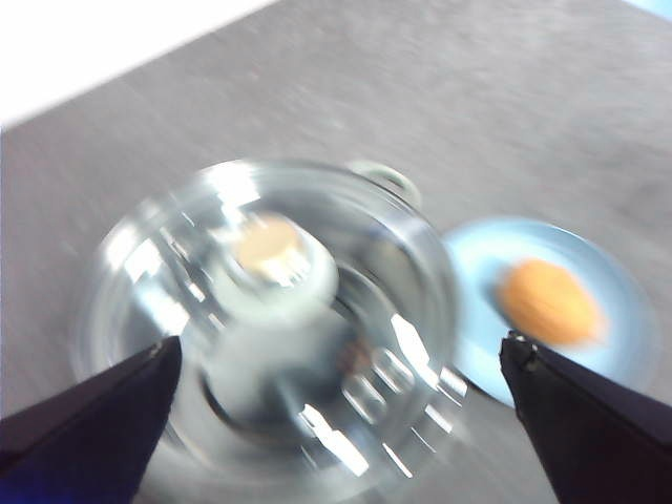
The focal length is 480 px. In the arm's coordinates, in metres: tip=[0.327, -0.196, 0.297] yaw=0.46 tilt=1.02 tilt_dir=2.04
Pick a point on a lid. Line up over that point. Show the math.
Lid: at (299, 282)
Going straight down, the gripper lands at: (346, 479)
Error right in the picture ≈ -0.027 m
Error up in the picture ≈ 0.095 m
Picture right, in the arm's axes = (cos(yaw), sin(yaw)) = (cos(0.46), sin(0.46)) = (0.896, 0.444)
Picture up, in the arm's axes = (-sin(yaw), cos(yaw)) = (-0.444, 0.896)
Move = error right * picture right + error up * picture up = -0.027 * (0.896, 0.444) + 0.095 * (-0.444, 0.896) = (-0.066, 0.073) m
New position = tip + move = (0.327, -0.196) + (-0.066, 0.073) = (0.261, -0.123) m
Length of the move = sqrt((-0.066)^2 + 0.073^2) = 0.098 m
Lined up before the move (within 0.02 m)? 0.098 >= 0.02, so no
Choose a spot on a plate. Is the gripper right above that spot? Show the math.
Plate: at (486, 247)
Going straight down, the gripper lands at: (346, 479)
Error right in the picture ≈ 0.145 m
Error up in the picture ≈ 0.246 m
Picture right, in the arm's axes = (cos(yaw), sin(yaw)) = (cos(0.46), sin(0.46)) = (0.896, 0.444)
Picture up, in the arm's axes = (-sin(yaw), cos(yaw)) = (-0.444, 0.896)
Move = error right * picture right + error up * picture up = 0.145 * (0.896, 0.444) + 0.246 * (-0.444, 0.896) = (0.021, 0.285) m
New position = tip + move = (0.327, -0.196) + (0.021, 0.285) = (0.348, 0.089) m
Length of the move = sqrt(0.021^2 + 0.285^2) = 0.286 m
Lined up (within 0.02 m)? 0.286 >= 0.02, so no
